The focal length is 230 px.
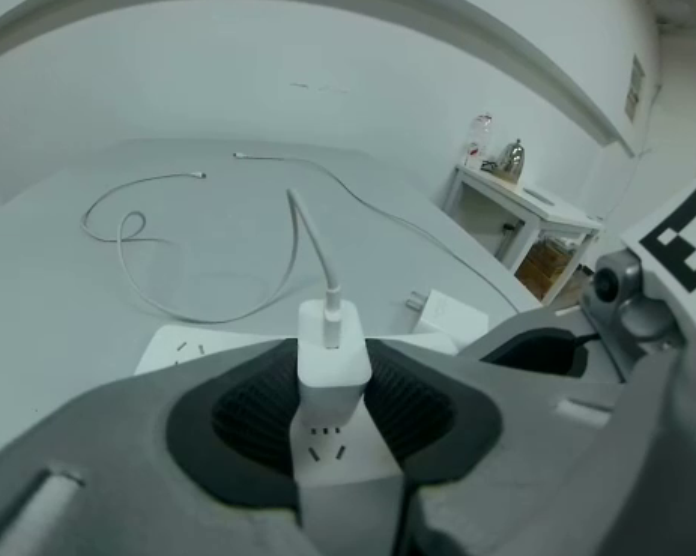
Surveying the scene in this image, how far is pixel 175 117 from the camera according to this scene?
643 mm

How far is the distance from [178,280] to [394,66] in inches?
42.88

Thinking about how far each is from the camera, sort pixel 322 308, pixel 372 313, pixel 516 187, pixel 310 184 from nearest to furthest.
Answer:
1. pixel 322 308
2. pixel 372 313
3. pixel 310 184
4. pixel 516 187

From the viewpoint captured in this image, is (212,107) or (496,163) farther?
(496,163)

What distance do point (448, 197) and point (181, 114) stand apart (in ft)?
4.56

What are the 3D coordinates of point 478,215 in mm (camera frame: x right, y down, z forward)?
(808, -355, 1258)

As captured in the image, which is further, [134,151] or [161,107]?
[161,107]

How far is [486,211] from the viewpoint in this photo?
1.25 meters

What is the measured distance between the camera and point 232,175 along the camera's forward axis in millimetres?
426

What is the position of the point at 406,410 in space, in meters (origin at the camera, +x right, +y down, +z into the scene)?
(0.021, 0.048, 0.078)

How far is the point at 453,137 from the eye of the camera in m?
0.95

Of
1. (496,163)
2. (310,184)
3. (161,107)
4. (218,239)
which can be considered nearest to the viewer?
(218,239)

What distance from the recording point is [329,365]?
99 mm

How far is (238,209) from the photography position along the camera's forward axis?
0.32 meters

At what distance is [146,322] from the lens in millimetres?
155

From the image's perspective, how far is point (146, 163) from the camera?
405 millimetres

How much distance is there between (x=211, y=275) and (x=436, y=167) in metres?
1.17

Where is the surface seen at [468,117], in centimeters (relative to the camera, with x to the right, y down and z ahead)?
(62.6, -77.2, 89.1)

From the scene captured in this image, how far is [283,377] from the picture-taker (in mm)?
87

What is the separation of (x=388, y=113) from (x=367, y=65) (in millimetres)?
230

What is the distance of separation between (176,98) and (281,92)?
0.46 m

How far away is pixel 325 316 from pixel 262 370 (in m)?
0.04

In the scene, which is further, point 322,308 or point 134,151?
point 134,151
